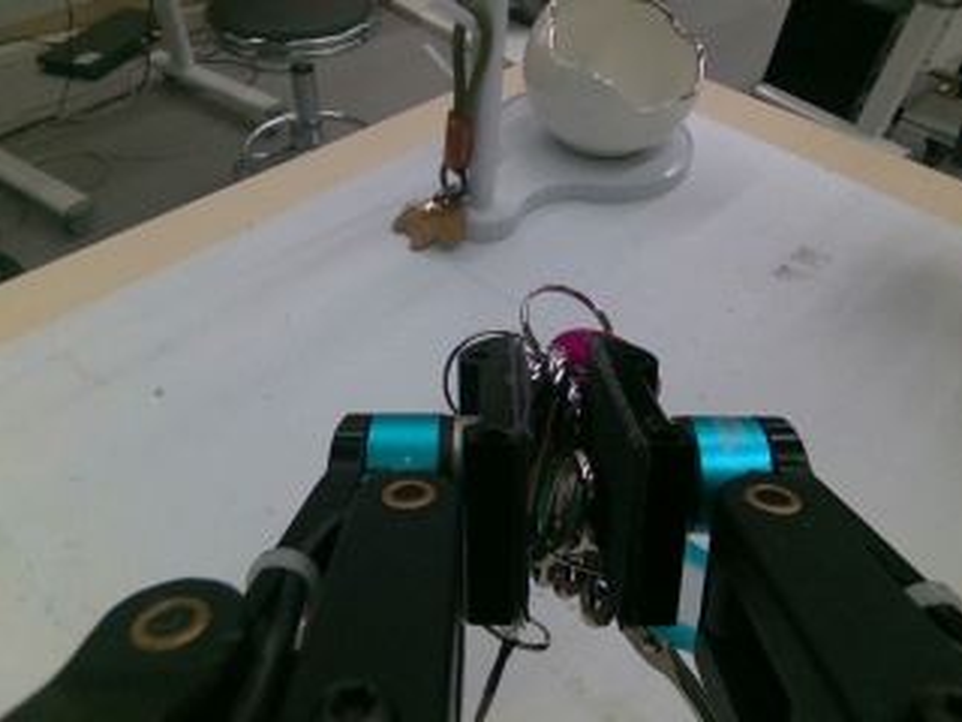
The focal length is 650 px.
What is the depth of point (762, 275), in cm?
45.3
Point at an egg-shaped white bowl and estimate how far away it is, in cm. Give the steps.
Pixel: (611, 52)
Opposite edges: (527, 78), (701, 78)
Size in pixels = 701 - 527 = 174 px
Actual size ≈ 13.3 cm
Depth = focal length * actual size / size in pixels = 650 * 13.3 / 174 = 49.7 cm
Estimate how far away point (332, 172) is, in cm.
53.7
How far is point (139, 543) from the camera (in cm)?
29.0
